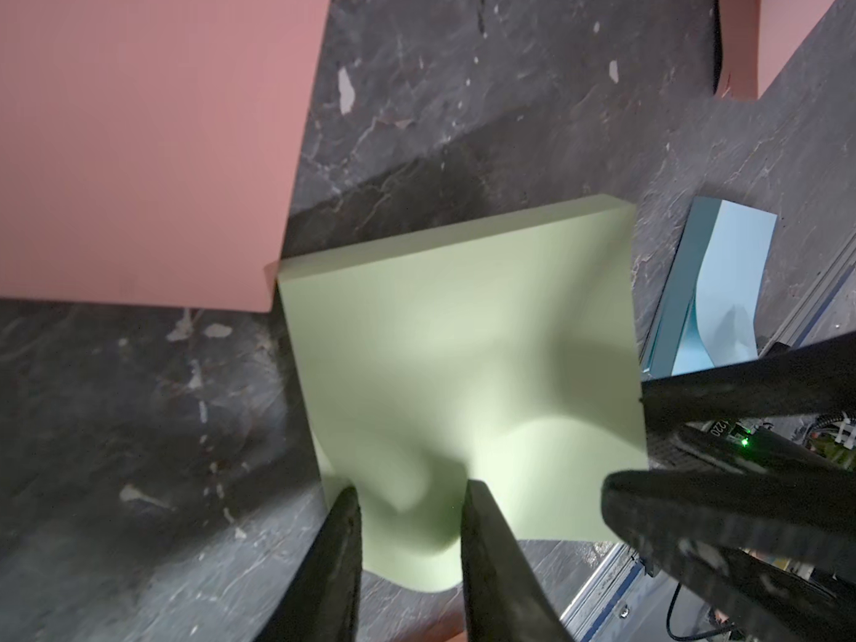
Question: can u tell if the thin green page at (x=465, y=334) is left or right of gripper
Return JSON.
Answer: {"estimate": "right"}

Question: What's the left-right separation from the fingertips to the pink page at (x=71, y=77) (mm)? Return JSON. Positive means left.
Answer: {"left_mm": 44}

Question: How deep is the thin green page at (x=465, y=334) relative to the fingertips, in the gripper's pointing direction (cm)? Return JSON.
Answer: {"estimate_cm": 0.7}

